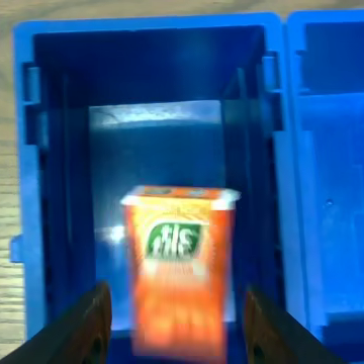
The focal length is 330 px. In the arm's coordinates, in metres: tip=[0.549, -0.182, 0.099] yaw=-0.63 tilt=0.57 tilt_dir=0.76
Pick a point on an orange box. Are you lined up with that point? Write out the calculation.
Orange box: at (179, 264)
Spot straight below the gripper: (164, 273)
Offset right in the image ≈ 0.006 m
Offset up in the image ≈ 0.004 m
Image right, in the arm's axes = (cos(yaw), sin(yaw)) = (cos(-0.63), sin(-0.63)) = (0.808, -0.589)
Image up, in the arm's axes = (-sin(yaw), cos(yaw)) = (0.589, 0.808)
Move = offset right × image right + offset up × image up = 0.006 × (0.808, -0.589) + 0.004 × (0.589, 0.808) = (0.007, 0.000) m
Target = tip + move = (0.549, -0.182) + (0.007, 0.000) = (0.556, -0.182) m
Length of the move = √(0.007² + 0.000²) = 0.007 m
Lined up (within 0.02 m)? 0.007 < 0.02, so yes
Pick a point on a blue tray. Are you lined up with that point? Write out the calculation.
Blue tray: at (158, 31)
Spot straight below the gripper: (164, 273)
Offset right in the image ≈ -0.006 m
Offset up in the image ≈ 0.093 m
Image right, in the arm's axes = (cos(yaw), sin(yaw)) = (cos(-0.63), sin(-0.63)) = (0.808, -0.589)
Image up, in the arm's axes = (-sin(yaw), cos(yaw)) = (0.589, 0.808)
Move = offset right × image right + offset up × image up = -0.006 × (0.808, -0.589) + 0.093 × (0.589, 0.808) = (0.050, 0.079) m
Target = tip + move = (0.549, -0.182) + (0.050, 0.079) = (0.599, -0.103) m
Length of the move = √(0.050² + 0.079²) = 0.093 m
Lined up (within 0.02 m)? 0.093 ≥ 0.02, so no
